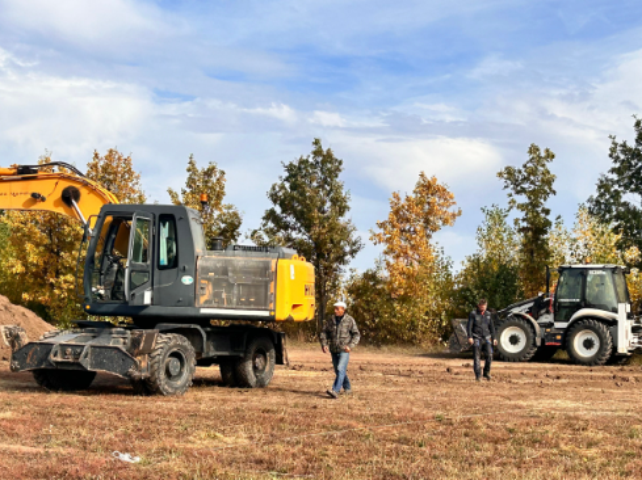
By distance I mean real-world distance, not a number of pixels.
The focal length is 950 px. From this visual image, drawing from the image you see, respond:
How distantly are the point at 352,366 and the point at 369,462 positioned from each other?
1569 cm

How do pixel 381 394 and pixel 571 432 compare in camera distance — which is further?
pixel 381 394

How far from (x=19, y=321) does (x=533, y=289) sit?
764 inches

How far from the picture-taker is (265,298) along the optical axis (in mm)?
16669

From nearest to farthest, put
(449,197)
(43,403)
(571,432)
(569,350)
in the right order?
(571,432) → (43,403) → (569,350) → (449,197)

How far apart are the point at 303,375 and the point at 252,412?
8.20 meters

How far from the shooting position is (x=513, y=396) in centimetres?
1716

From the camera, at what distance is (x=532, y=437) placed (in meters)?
11.8

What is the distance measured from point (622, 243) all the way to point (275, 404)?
22039mm

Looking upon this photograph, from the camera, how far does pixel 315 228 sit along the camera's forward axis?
37825mm

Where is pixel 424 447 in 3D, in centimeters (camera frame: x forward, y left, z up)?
(1095, -122, -244)

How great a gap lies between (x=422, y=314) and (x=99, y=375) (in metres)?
18.9

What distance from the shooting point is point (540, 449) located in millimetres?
10928

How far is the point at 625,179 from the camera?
1361 inches

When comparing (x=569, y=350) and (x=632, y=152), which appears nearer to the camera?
(x=569, y=350)

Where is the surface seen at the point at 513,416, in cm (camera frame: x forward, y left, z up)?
(1401, -290, -265)

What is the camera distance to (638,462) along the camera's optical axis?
10.1 m

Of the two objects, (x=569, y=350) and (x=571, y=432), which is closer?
(x=571, y=432)

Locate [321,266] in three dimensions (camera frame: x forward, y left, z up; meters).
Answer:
(38.16, 0.00, -1.09)

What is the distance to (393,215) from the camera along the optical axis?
3957 centimetres

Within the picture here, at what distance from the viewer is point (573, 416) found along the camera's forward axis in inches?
553

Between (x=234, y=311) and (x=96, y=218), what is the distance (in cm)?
284

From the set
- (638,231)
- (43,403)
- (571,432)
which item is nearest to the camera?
(571,432)
